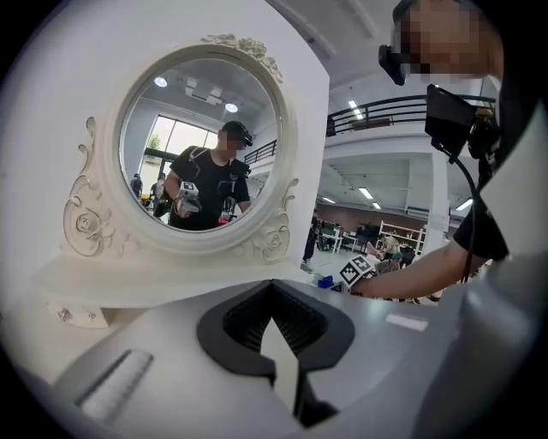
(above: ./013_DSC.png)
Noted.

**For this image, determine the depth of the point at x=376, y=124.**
1.78 m

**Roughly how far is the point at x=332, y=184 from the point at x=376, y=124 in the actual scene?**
2.20 m

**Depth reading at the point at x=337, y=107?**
3.10 m

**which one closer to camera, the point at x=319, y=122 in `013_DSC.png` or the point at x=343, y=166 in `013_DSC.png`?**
the point at x=319, y=122 in `013_DSC.png`

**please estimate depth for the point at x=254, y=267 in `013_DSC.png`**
0.41 m

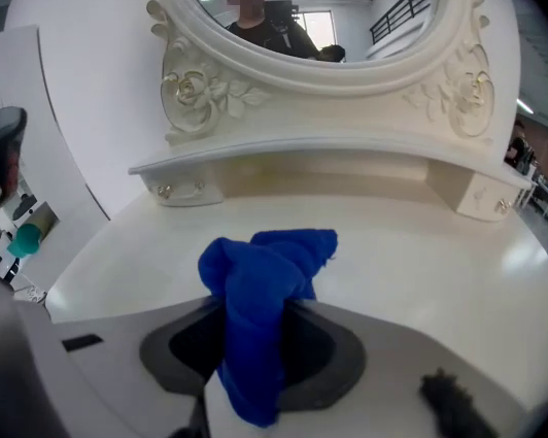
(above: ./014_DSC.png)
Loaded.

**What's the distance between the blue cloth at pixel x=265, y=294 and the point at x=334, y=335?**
0.04 m

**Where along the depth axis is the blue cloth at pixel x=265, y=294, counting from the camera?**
0.08 m

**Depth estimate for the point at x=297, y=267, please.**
0.10 m

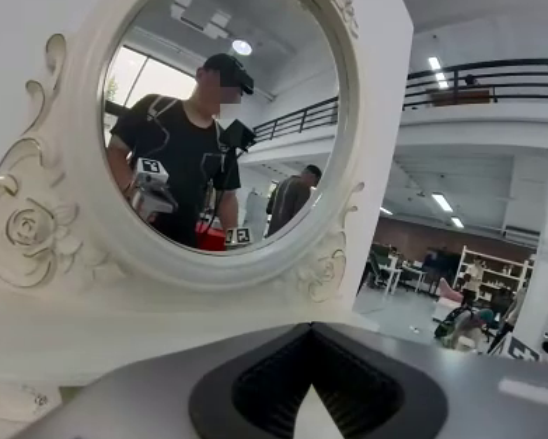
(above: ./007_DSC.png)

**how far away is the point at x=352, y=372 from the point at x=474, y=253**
6.10 m

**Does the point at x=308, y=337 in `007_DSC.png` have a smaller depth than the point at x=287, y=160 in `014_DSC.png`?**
yes

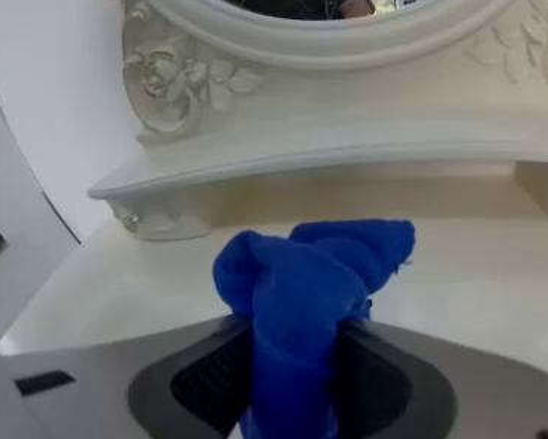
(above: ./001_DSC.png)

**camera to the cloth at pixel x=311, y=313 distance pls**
0.09 m

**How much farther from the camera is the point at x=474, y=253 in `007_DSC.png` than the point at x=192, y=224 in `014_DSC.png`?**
3.54 m

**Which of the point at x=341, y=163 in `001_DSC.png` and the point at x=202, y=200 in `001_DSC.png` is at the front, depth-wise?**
the point at x=341, y=163 in `001_DSC.png`

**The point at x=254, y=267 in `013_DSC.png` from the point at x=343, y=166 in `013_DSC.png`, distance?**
3.44 m

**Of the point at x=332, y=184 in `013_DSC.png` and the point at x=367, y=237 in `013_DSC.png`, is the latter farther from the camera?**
yes

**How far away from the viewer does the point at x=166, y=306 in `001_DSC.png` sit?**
0.20 m

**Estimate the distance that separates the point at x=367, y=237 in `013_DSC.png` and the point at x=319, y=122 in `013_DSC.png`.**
5.62 m

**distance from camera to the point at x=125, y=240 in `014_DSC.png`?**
0.20 m

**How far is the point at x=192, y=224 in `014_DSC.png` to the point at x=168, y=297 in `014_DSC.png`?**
0.11 m

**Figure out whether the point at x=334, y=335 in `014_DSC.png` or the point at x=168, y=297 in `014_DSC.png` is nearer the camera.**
the point at x=334, y=335 in `014_DSC.png`

